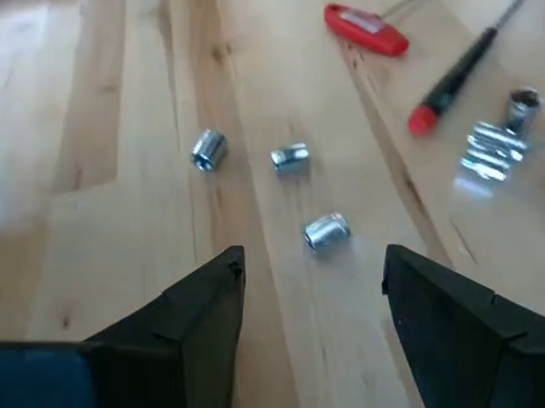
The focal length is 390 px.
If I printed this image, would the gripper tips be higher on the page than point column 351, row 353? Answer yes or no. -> Yes.
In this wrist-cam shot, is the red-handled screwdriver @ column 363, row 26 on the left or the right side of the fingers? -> right
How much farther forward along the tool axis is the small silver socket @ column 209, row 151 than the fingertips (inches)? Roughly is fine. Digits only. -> 5
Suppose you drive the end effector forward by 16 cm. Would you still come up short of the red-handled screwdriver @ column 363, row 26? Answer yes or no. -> Yes.
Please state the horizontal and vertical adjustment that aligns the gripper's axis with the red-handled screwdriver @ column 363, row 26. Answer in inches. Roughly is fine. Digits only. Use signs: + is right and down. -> (2, -3)
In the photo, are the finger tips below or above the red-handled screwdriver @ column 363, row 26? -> Below.
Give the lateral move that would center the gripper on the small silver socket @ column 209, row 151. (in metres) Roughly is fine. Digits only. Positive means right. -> -0.06
